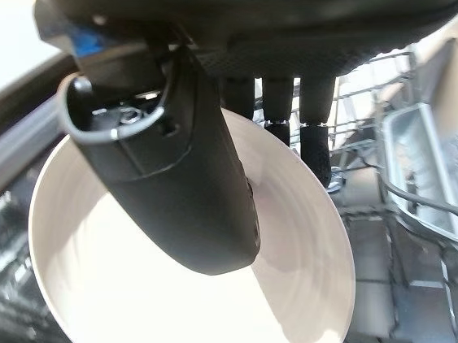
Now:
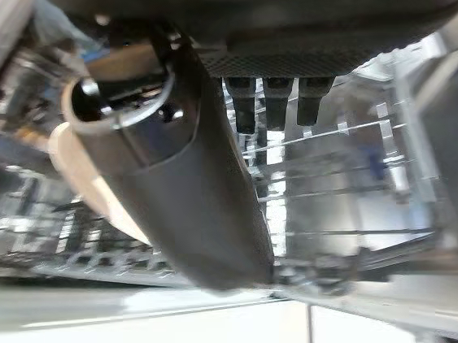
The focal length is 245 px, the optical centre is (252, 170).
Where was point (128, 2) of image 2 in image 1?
on the gripper
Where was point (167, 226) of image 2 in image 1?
on the gripper
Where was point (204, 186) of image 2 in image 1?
on the gripper
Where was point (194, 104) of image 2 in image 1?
on the gripper
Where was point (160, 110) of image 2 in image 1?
moved
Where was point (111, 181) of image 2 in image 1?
on the gripper
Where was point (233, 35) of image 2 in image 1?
on the gripper
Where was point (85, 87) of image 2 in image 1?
on the gripper
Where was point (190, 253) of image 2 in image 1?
on the gripper
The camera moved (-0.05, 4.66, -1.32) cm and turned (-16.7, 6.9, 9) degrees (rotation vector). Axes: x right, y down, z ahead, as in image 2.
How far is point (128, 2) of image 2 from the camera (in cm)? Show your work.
Match in image 1: it moves with the camera, so can't triangulate
Estimated depth ≈ 4.2 cm
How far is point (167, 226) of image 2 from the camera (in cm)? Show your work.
Match in image 1: it moves with the camera, so can't triangulate
Estimated depth ≈ 6.7 cm
